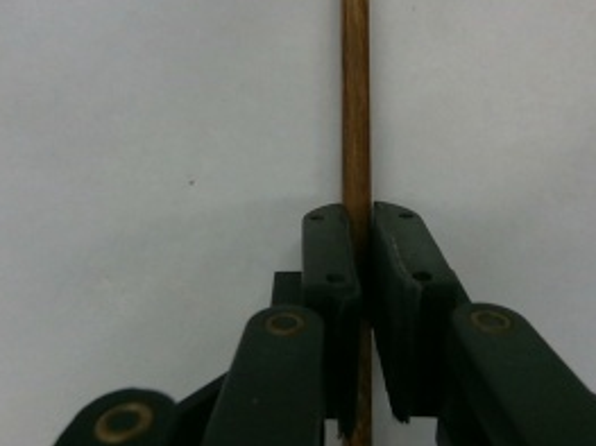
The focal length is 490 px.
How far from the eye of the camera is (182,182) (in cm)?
11.3

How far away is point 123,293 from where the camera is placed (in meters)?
0.115

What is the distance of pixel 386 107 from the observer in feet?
0.362

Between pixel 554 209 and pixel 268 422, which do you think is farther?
pixel 554 209

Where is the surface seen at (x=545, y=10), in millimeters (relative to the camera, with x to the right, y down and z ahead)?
(56, -48, 108)

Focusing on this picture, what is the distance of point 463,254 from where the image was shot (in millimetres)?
112

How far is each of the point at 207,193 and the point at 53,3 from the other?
55 mm

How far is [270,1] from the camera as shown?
4.31 inches

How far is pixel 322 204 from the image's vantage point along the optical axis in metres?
0.107

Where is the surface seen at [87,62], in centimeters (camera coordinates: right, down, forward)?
(-4.8, -3.6, 11.2)

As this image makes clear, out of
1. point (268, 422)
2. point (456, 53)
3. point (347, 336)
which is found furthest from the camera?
point (456, 53)

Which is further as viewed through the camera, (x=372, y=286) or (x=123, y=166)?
(x=123, y=166)

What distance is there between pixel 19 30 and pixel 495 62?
0.108 meters

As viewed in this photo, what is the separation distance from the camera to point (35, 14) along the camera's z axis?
0.111 m

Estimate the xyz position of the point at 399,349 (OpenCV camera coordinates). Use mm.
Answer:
(16, 19, 75)

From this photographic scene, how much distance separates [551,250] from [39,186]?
119 millimetres

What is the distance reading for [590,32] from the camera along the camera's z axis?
10.8 centimetres

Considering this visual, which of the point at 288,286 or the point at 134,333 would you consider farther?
the point at 134,333

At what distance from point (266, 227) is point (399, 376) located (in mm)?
50

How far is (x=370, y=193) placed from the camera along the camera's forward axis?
106 mm

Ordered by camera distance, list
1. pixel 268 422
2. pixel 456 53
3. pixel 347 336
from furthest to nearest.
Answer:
pixel 456 53 > pixel 347 336 > pixel 268 422

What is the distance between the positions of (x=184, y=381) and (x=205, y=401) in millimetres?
54
